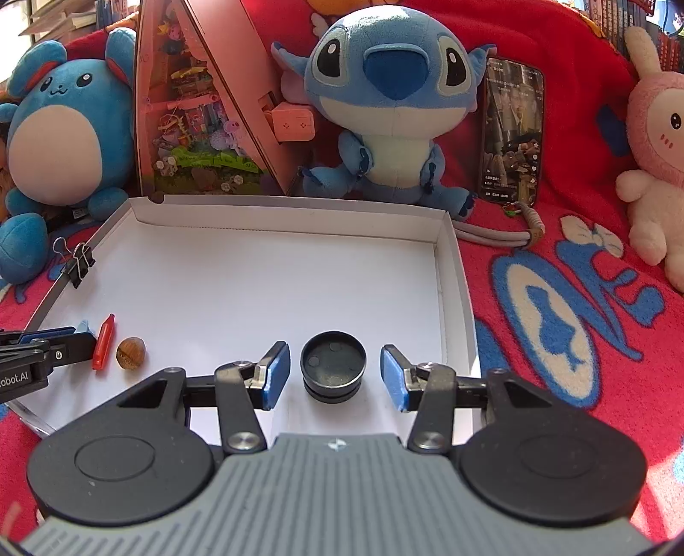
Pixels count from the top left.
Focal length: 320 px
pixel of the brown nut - (130, 352)
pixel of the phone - (513, 128)
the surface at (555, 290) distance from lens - 216 millimeters
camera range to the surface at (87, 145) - 233 millimeters
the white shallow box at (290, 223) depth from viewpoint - 258 millimeters
